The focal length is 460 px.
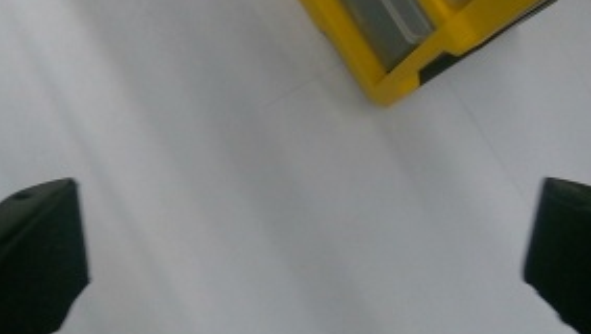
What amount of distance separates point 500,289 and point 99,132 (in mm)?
314

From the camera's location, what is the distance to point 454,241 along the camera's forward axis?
34.4 centimetres

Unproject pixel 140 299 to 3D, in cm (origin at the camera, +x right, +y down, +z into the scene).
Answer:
(-10.5, 9.0, 30.0)

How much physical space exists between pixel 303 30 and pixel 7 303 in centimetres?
31.4

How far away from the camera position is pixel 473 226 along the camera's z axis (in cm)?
34.8

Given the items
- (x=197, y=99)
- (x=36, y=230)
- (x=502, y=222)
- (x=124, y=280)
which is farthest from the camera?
(x=502, y=222)

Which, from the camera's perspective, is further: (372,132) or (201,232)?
(372,132)

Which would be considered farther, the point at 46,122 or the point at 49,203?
the point at 46,122

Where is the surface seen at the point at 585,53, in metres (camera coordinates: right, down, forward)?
(0.236, -0.092, 0.387)

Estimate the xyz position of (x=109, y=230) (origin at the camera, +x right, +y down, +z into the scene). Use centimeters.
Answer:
(-12.8, 4.4, 30.3)

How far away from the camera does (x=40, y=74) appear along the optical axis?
0.31 meters

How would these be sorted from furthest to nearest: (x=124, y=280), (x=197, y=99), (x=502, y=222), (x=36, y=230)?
(x=502, y=222)
(x=197, y=99)
(x=124, y=280)
(x=36, y=230)

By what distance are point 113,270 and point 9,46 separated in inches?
6.82

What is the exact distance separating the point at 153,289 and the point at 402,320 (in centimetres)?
17.8

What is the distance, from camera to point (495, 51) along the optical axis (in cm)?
37.3

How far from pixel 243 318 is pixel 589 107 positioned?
1.049 ft

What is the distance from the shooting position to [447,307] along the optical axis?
1.104 ft

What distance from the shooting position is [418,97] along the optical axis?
1.167 feet

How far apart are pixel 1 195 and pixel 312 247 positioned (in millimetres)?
217

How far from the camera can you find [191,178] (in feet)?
1.04

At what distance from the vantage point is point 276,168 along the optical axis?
1.079 feet

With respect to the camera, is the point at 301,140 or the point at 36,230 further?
the point at 301,140

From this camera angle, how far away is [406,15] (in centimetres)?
25.4
